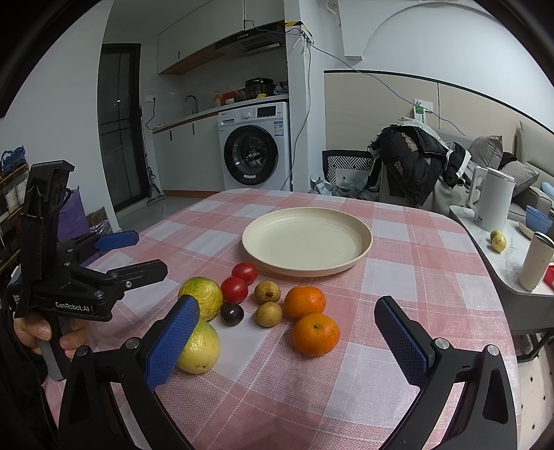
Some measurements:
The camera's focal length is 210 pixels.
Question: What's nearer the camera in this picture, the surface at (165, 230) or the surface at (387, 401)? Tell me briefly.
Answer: That's the surface at (387, 401).

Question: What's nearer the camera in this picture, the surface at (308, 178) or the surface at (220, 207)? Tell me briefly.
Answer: That's the surface at (220, 207).

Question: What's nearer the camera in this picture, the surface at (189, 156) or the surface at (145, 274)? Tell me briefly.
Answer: That's the surface at (145, 274).

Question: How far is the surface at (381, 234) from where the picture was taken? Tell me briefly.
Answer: I'd estimate 0.361 metres.

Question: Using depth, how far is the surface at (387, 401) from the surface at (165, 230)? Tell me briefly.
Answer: Around 0.499 metres, point to point.

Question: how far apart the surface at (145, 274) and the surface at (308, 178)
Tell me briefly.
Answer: Roughly 1.552 metres.

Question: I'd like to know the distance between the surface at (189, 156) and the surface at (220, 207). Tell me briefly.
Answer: Around 1.874 metres, point to point.

